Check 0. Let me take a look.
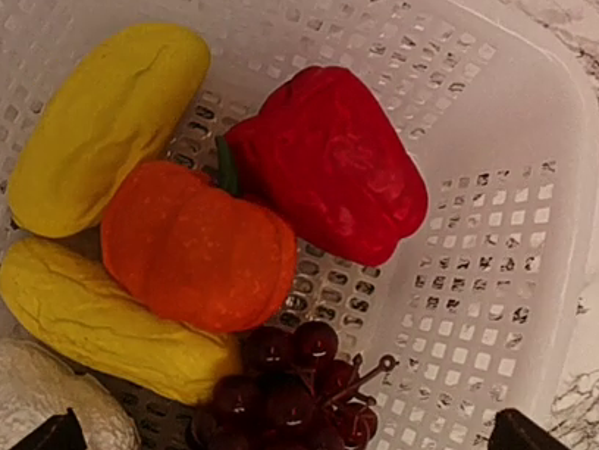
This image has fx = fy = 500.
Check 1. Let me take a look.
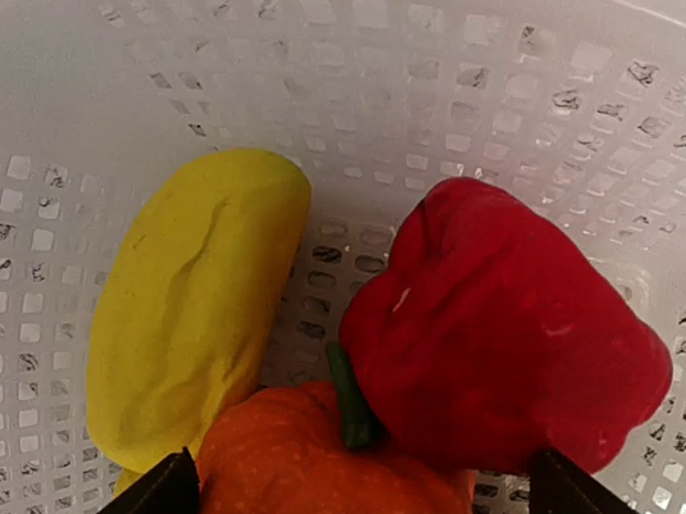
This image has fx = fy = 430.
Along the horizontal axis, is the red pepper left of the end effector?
no
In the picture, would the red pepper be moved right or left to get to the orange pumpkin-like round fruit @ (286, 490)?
left
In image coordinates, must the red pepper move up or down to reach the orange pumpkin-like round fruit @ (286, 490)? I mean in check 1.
down
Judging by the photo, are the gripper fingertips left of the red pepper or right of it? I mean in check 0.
left
